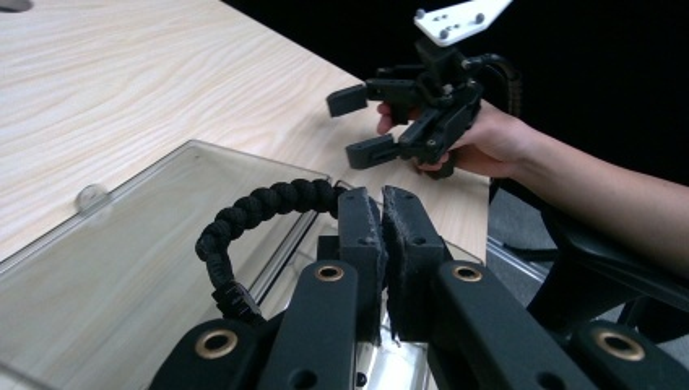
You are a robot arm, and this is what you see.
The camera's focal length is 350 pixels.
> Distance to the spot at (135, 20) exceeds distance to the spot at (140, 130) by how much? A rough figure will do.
110 mm
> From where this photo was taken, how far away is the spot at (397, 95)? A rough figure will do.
356 mm
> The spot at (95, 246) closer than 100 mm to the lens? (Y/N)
N
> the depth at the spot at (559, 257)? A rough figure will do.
434 mm
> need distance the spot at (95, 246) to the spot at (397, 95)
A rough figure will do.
283 mm
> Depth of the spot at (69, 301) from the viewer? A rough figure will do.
181 mm
